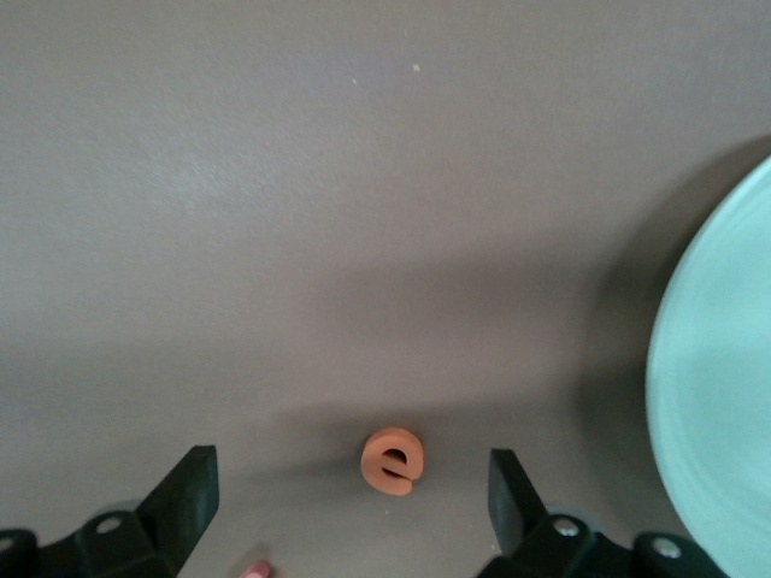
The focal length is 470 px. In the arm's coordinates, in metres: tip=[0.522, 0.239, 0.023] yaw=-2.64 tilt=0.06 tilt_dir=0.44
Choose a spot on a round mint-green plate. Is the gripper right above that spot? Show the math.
Round mint-green plate: pixel (707, 385)
Spot straight below the gripper: (366, 424)
Gap right in the picture ≈ 0.134 m
Gap up in the picture ≈ 0.019 m
Picture right, in the arm's axes = (cos(yaw), sin(yaw)) = (cos(-2.64), sin(-2.64)) = (-0.877, -0.481)
Picture up, in the arm's axes = (-sin(yaw), cos(yaw)) = (0.481, -0.877)
Move = gap right × picture right + gap up × picture up = 0.134 × (-0.877, -0.481) + 0.019 × (0.481, -0.877) = (-0.108, -0.081) m
Goal = tip + move = (0.522, 0.239) + (-0.108, -0.081) = (0.414, 0.158) m
Distance to move = √((-0.108)² + (-0.081)²) = 0.135 m
Lined up (within 0.02 m)? 0.135 ≥ 0.02, so no
